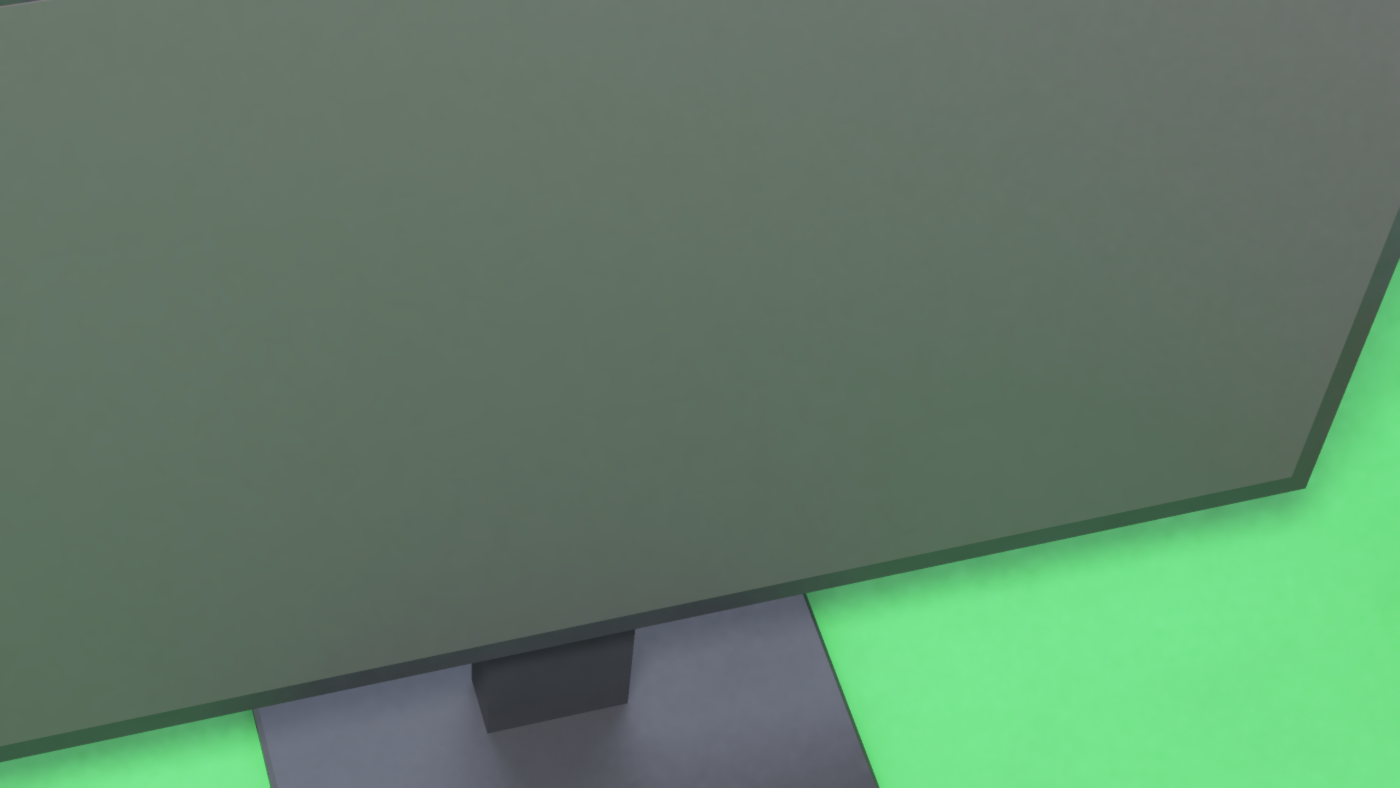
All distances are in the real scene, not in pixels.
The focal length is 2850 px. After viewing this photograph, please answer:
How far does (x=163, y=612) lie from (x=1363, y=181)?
419mm

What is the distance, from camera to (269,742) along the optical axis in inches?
41.89

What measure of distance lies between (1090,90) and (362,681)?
0.34m

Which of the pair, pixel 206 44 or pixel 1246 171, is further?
pixel 1246 171

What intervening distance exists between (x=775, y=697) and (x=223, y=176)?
39.2cm

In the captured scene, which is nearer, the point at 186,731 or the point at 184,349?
the point at 184,349

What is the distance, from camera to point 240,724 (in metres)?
1.08

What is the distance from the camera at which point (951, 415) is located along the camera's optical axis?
0.98 m

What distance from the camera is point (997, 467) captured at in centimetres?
101.2

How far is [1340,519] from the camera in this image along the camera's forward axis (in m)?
1.18

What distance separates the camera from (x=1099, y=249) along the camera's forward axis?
36.47 inches

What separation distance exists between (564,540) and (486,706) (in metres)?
0.12

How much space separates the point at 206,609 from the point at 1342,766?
0.45 meters

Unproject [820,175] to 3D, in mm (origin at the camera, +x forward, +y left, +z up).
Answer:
(855, -36, 65)

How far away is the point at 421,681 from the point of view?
1085 mm

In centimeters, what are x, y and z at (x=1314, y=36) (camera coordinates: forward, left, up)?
(87.2, -18.8, 10.9)

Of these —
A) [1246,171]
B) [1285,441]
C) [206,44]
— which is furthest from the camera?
[1285,441]

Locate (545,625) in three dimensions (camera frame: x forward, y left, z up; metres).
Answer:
(1.007, 0.055, -0.082)

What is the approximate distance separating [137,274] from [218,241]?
0.081 feet

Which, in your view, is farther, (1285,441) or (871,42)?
(1285,441)

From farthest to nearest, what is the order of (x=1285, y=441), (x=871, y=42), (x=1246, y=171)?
(x=1285, y=441), (x=1246, y=171), (x=871, y=42)

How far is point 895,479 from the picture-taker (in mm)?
999

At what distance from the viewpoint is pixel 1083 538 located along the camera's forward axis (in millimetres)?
1162
